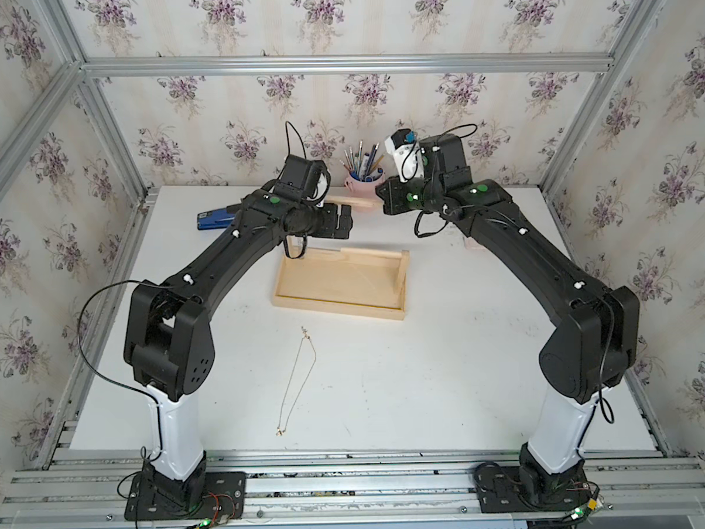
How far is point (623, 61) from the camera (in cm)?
95.0
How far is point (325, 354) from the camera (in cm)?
91.8
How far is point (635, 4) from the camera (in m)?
0.885
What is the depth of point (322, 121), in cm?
111.7
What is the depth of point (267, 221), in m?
0.616
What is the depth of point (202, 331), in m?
0.487
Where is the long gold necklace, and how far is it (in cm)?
(287, 389), 86.7 cm
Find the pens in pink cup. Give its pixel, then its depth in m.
(360, 165), 1.138 m
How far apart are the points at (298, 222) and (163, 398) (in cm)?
30.2
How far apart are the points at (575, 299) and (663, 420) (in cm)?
63.6
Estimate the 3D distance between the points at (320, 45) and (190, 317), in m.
0.720
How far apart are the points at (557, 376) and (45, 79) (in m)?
1.042
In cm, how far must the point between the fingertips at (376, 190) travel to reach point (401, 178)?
11.5
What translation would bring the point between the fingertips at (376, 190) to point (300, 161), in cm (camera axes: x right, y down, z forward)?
-14.0, -3.2, -16.6
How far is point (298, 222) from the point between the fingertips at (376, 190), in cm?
25.0
